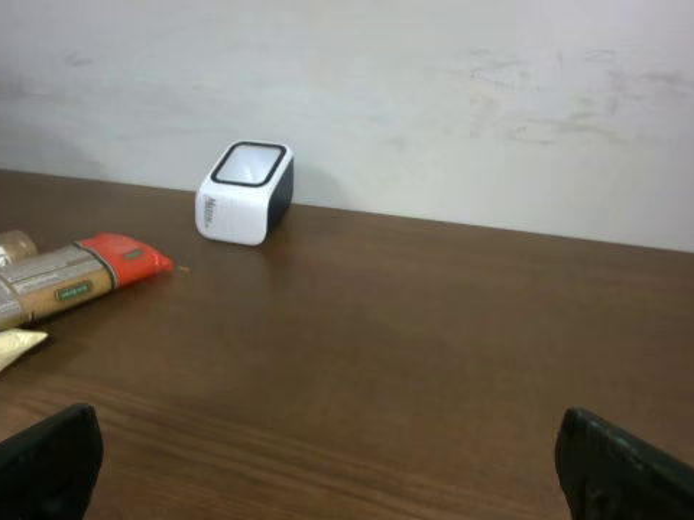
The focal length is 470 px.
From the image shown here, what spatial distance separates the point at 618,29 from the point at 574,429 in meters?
0.525

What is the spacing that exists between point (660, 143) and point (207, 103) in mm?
543

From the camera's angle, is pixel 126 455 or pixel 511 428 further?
pixel 511 428

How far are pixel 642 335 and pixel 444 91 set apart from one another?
325 millimetres

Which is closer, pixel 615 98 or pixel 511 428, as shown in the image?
pixel 511 428

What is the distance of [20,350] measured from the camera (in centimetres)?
34.0

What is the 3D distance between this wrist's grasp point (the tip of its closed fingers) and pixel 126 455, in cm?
24.8

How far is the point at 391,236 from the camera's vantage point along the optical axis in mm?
580

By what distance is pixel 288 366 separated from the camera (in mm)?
365

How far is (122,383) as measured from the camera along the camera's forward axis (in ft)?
1.115

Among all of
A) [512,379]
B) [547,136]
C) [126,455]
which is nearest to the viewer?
[126,455]

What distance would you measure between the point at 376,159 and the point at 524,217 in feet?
0.651

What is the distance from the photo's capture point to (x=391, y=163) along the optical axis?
59.9cm

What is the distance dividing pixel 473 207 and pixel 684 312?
24.7 centimetres

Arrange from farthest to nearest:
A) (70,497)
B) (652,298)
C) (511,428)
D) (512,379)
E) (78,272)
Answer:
(652,298) > (78,272) > (512,379) > (511,428) > (70,497)

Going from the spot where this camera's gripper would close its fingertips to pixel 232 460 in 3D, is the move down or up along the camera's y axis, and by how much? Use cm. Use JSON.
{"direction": "down", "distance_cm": 9.0}

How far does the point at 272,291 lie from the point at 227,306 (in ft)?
0.157

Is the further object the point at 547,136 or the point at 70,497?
the point at 547,136

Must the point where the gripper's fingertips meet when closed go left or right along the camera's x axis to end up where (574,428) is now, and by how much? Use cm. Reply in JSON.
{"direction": "right", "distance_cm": 4.8}

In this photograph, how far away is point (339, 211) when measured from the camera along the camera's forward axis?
0.636 m

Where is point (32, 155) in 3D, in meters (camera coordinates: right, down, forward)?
(-0.501, -0.167, 0.720)

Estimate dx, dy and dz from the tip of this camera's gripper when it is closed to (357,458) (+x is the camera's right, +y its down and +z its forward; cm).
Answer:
(1.1, 9.0, 19.9)

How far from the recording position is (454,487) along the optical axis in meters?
0.279

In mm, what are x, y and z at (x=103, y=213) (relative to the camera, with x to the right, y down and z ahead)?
(-324, -62, 608)

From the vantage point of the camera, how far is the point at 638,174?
0.543m

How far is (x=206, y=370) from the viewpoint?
0.357 meters

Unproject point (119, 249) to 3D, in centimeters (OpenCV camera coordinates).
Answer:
(-22.0, -1.0, 44.3)
